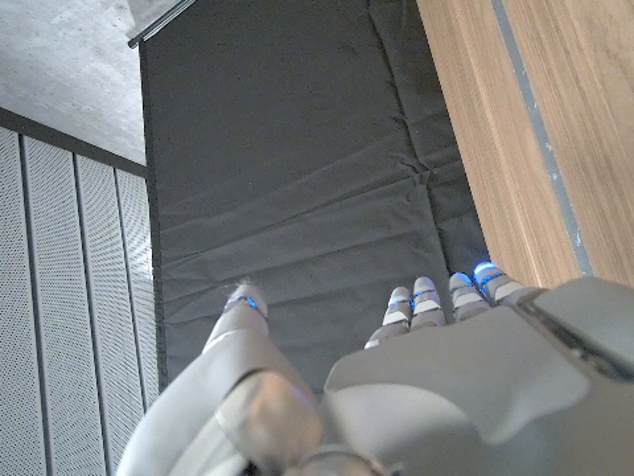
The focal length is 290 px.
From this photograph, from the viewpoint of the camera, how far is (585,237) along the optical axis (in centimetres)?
20.1

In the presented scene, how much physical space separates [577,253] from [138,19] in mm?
1391

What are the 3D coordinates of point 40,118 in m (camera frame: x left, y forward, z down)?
(1.265, 1.505, -0.501)

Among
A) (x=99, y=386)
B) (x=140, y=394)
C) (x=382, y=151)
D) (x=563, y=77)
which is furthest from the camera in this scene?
(x=140, y=394)

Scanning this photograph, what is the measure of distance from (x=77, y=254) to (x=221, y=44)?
1.197 meters

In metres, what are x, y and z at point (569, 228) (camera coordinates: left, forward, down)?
(-0.205, 0.219, -0.007)

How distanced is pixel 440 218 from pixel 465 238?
6.1cm

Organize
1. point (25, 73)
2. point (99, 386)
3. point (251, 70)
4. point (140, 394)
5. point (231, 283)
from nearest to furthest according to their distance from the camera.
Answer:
point (231, 283)
point (251, 70)
point (25, 73)
point (99, 386)
point (140, 394)

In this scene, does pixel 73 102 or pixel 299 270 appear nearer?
pixel 299 270

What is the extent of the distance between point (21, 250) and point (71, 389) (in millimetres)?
566

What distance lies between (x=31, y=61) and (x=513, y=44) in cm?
165.6

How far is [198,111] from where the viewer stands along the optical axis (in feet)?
3.045

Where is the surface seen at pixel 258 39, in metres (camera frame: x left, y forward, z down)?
(0.159, 0.864, -0.509)

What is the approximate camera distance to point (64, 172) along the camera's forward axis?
1.574 m

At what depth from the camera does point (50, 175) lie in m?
1.519

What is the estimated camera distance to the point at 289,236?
734 millimetres

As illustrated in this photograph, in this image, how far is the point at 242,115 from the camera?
33.49 inches

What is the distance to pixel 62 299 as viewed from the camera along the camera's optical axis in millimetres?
1394

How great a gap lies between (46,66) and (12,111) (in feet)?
1.197

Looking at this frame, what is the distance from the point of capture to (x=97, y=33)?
45.65 inches

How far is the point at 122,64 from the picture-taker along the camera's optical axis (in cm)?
128.5

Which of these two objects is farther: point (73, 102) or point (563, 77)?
point (73, 102)

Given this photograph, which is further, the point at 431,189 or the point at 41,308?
the point at 41,308
